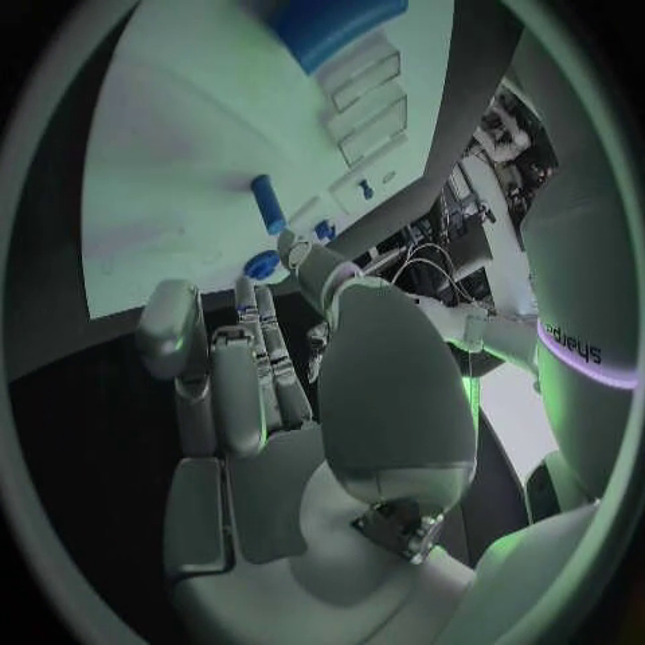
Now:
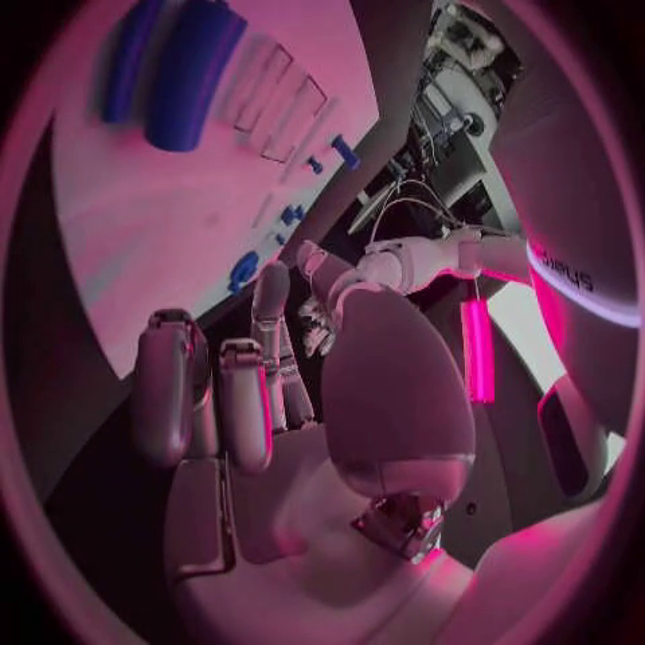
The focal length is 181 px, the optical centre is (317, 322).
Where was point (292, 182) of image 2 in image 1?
[339, 196]
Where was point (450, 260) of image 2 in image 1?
[457, 329]
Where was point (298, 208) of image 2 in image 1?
[333, 227]
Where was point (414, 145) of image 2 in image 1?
[435, 215]
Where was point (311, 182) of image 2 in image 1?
[354, 205]
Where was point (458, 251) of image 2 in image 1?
[465, 323]
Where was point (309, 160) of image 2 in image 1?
[362, 182]
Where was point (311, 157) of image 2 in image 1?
[364, 180]
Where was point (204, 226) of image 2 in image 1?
[250, 187]
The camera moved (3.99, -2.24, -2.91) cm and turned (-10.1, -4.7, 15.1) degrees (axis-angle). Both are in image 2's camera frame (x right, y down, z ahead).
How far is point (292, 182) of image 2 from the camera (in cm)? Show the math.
Match in image 1: (339, 196)
Lens distortion: too large to triangulate
Depth by eye ≈ 22.2 cm
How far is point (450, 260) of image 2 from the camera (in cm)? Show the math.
Match in image 1: (457, 329)
Lens distortion: too large to triangulate
Depth by eye ≈ 40.8 cm
